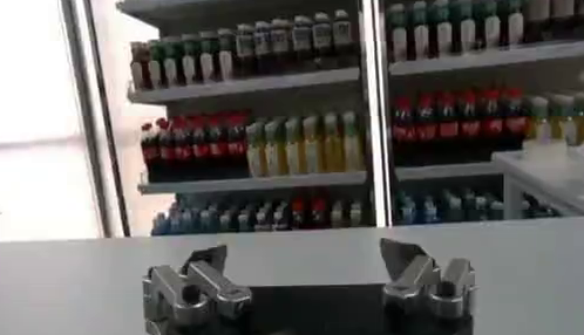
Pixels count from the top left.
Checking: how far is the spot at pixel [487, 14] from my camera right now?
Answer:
The spot at pixel [487, 14] sits about 1.25 metres away.
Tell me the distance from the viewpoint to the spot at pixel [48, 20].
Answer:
It's about 2.17 metres away.
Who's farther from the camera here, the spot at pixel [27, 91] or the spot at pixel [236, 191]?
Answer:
My answer is the spot at pixel [27, 91].
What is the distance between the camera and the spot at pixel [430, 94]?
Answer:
1.38 metres.
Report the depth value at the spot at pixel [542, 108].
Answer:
It's roughly 1.23 metres from the lens.
